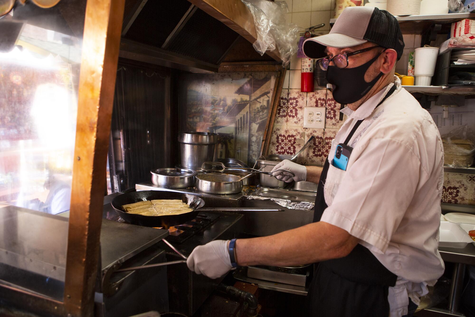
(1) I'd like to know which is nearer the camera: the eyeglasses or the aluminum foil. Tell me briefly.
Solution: Closer: the eyeglasses
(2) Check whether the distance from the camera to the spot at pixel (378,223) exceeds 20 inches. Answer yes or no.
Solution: yes
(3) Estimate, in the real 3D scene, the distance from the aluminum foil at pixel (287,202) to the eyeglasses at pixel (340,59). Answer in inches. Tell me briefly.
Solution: Close to 28.5 inches.
